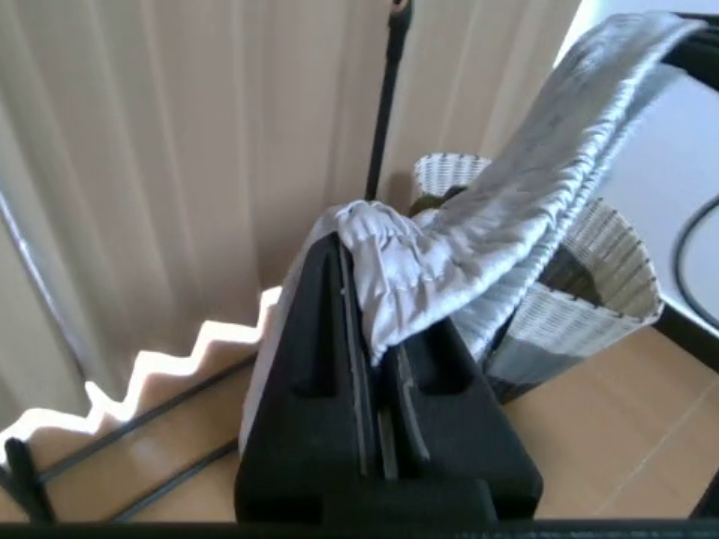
[INFO] the surface at (20, 105) distance from lens (centimeters): 57
[INFO] the surface at (674, 413) z distance from camera (centimeters): 118
[INFO] camera-to-surface at (718, 361) distance (centimeters): 128
[INFO] depth at the surface at (686, 451) (centimeters): 112
[INFO] the surface at (39, 333) observed depth (centimeters): 77
